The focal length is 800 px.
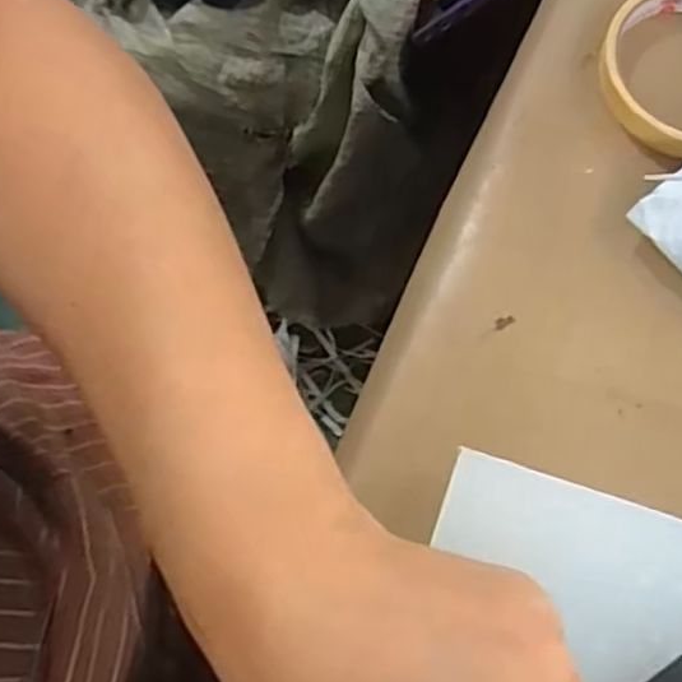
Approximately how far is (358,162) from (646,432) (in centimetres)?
49.9

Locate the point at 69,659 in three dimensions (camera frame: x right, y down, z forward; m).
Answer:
(-0.099, 0.119, 0.332)

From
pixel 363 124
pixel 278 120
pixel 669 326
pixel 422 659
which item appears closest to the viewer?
pixel 422 659

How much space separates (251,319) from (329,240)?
621 mm

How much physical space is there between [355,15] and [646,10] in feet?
1.196

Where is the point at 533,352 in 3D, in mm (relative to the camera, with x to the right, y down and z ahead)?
(78, 4, 314)

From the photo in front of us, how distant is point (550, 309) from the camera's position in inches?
12.59

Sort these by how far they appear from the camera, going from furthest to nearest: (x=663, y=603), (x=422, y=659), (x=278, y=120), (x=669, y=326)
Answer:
1. (x=278, y=120)
2. (x=669, y=326)
3. (x=663, y=603)
4. (x=422, y=659)

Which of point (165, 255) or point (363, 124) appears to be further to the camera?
point (363, 124)

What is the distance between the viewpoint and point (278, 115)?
2.537ft

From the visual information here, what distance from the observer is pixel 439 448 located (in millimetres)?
310

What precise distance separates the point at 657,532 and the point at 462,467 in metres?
0.069

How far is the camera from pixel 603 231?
329 mm

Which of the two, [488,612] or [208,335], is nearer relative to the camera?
[488,612]

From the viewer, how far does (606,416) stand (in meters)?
0.305

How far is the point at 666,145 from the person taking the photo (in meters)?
0.333

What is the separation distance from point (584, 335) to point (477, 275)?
0.051 metres

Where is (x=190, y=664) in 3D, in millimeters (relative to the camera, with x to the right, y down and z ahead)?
(-64, 144, 383)

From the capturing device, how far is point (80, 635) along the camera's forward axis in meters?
0.336

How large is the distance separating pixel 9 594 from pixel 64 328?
0.468ft

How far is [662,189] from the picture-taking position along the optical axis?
0.311m

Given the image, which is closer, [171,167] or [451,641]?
[451,641]

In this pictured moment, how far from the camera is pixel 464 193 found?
1.141 ft
